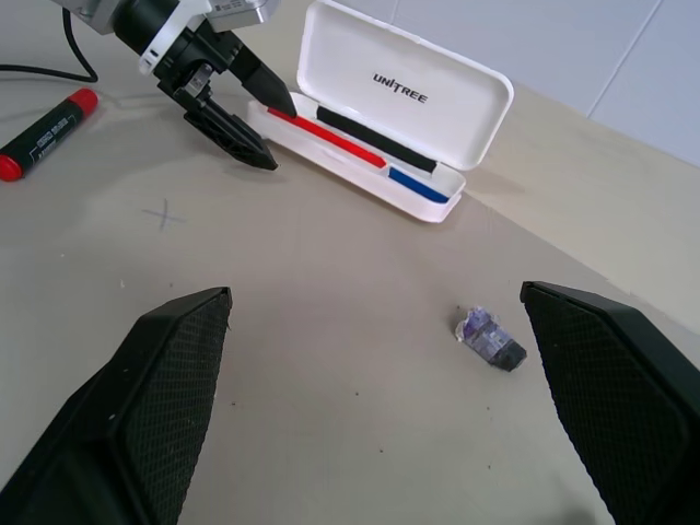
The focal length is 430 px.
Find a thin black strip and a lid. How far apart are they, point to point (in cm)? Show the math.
Thin black strip: pixel (329, 117), depth: about 39.7 cm
Lid: pixel (411, 90), depth: about 36.3 cm
Gap across the image: about 7.1 cm
Depth gap = 39.7 - 36.3 = 3.4 cm
Distance = sqrt(gap across the image^2 + depth gap^2) = sqrt(7.1^2 + 3.4^2) = 7.9 cm
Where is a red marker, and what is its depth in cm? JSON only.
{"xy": [55, 126], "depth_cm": 31.2}
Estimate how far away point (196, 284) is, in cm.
24.7
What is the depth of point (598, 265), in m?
0.356
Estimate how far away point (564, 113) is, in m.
0.625
